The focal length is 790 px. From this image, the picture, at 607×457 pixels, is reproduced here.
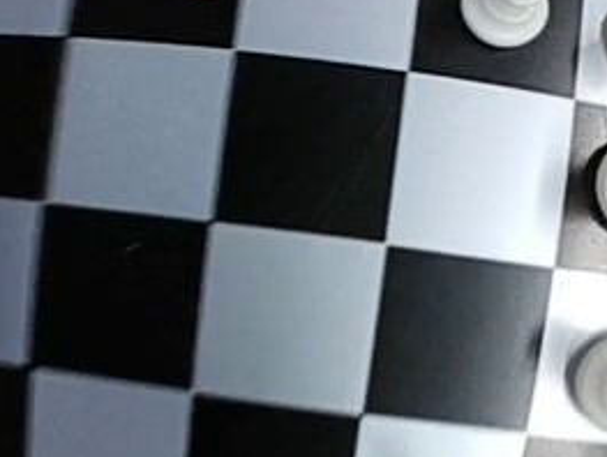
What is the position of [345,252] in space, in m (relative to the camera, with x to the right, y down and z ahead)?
(0.007, 0.004, 0.141)

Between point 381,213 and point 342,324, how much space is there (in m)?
0.021

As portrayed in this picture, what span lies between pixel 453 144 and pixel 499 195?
0.041 feet

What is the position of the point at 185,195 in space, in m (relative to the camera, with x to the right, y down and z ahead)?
(-0.021, -0.006, 0.142)

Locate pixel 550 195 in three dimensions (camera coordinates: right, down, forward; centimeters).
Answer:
(4.5, -0.7, 14.0)

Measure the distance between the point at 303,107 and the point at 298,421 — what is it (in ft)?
0.187

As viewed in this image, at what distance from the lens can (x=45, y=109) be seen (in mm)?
143

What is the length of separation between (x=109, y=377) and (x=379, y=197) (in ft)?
0.196

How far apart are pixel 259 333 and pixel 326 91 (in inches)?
1.78

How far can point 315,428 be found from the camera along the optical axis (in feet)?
0.466

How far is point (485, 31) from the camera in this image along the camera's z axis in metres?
0.136

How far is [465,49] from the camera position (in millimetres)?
140

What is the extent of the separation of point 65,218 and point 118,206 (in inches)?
0.41

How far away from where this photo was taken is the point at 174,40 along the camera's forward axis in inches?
5.58

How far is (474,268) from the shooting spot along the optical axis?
14.1 cm

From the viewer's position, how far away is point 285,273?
0.465 feet

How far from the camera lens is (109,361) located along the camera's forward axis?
0.469 ft

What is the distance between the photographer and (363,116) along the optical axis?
0.141 m
